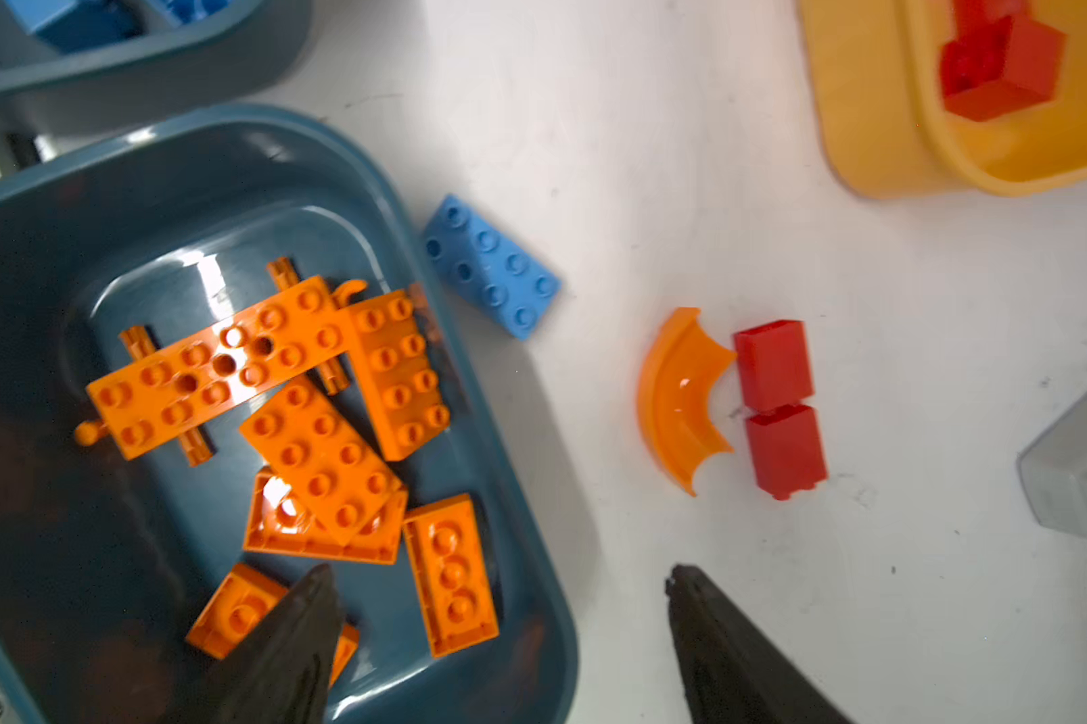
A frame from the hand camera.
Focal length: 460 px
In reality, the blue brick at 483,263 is 3.2 centimeters wide.
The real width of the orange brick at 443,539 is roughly 3.2 centimeters.
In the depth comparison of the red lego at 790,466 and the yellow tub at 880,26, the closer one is the yellow tub.
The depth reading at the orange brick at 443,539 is 21.0 centimeters.
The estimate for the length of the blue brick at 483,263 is 6.3 centimeters.
